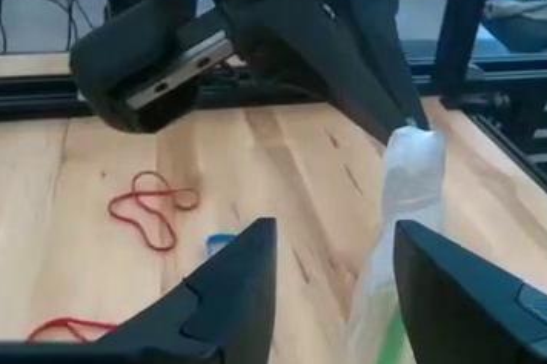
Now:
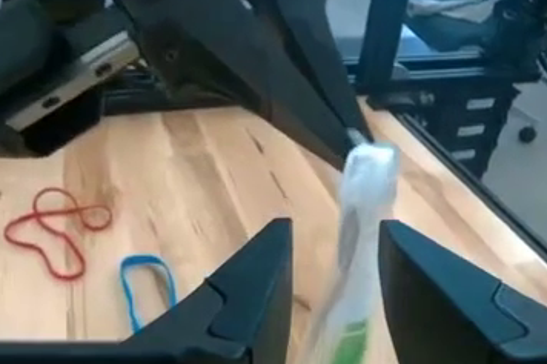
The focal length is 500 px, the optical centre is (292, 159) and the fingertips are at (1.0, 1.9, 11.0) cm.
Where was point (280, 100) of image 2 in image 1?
[350, 92]
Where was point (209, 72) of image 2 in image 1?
[291, 66]
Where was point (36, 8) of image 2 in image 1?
[156, 9]
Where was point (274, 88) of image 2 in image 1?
[345, 81]
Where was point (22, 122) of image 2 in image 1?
[138, 102]
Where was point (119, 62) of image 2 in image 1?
[216, 56]
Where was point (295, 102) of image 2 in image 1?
[363, 94]
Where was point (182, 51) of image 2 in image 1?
[269, 48]
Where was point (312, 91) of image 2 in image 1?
[378, 85]
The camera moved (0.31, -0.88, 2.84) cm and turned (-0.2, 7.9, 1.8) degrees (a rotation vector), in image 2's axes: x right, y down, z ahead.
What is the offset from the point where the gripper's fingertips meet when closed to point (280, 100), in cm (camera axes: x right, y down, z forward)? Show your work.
In image 1: (350, 92)
Lens distortion: too large to triangulate
Depth ~ 15.2 cm
Right of the camera = (x - centre x) * depth / focal length = (280 - 292) * 15.2 / 500 = -0.4 cm
Down from the camera = (y - centre y) * depth / focal length = (100 - 159) * 15.2 / 500 = -1.8 cm
From the fingertips = (right, down, depth) - fingertips = (-0.4, -1.8, 15.2) - (1.0, 1.9, 11.0) = (-1.4, -3.7, 4.2) cm
Would closing now pinch that exact spot? no
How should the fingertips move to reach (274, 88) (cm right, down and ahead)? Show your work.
In image 1: (345, 81)
Lens distortion: small
Without the rotation = (345, 81) rotated by (0.2, -7.9, -1.8) degrees = (273, 79)
Disparity in y = 79 - 88 = -9 px, too small to triangulate
Depth ~ 15.3 cm
Right of the camera = (x - centre x) * depth / focal length = (274 - 292) * 15.3 / 500 = -0.6 cm
Down from the camera = (y - centre y) * depth / focal length = (88 - 159) * 15.3 / 500 = -2.2 cm
From the fingertips = (right, down, depth) - fingertips = (-0.6, -2.2, 15.3) - (1.0, 1.9, 11.0) = (-1.6, -4.1, 4.3) cm
Would closing now pinch that exact spot? no
